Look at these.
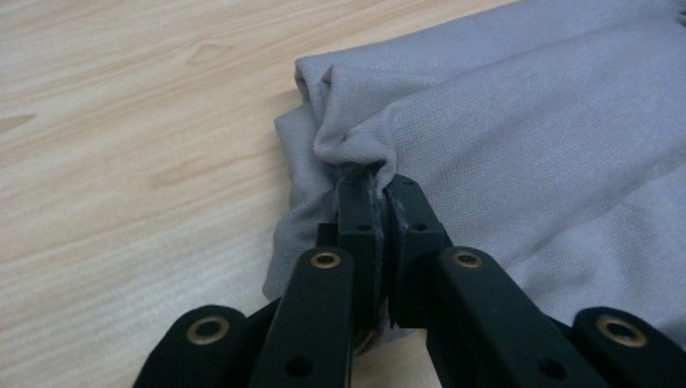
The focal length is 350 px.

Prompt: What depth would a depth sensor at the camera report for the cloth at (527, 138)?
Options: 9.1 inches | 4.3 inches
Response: 4.3 inches

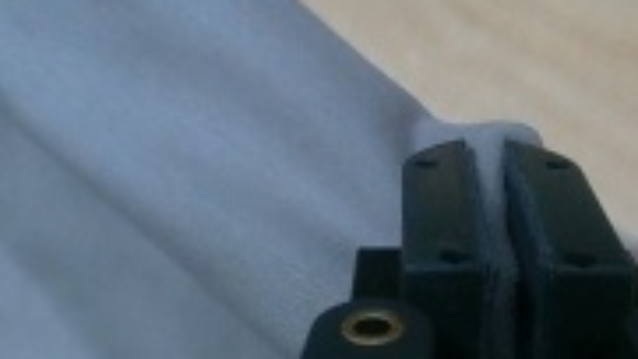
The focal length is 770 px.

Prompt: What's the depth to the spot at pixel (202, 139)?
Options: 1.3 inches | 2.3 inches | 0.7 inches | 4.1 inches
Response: 4.1 inches

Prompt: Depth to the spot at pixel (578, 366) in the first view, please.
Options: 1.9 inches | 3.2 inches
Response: 1.9 inches

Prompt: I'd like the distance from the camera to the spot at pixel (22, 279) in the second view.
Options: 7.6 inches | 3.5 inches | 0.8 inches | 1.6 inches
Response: 7.6 inches

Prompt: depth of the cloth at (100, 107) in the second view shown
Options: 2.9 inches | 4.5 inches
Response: 4.5 inches

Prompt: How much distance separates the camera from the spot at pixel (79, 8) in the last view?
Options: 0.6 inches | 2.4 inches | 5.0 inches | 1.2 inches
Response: 5.0 inches

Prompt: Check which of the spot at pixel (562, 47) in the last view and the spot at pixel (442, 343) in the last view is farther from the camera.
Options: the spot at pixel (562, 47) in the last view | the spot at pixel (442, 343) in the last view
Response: the spot at pixel (562, 47) in the last view

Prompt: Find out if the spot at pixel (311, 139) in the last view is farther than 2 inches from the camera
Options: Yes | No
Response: Yes

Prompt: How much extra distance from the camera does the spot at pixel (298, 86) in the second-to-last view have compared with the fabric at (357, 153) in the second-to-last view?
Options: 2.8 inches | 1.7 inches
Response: 1.7 inches

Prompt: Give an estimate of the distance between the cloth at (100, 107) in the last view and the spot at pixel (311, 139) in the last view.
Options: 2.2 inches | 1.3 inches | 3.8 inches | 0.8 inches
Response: 1.3 inches

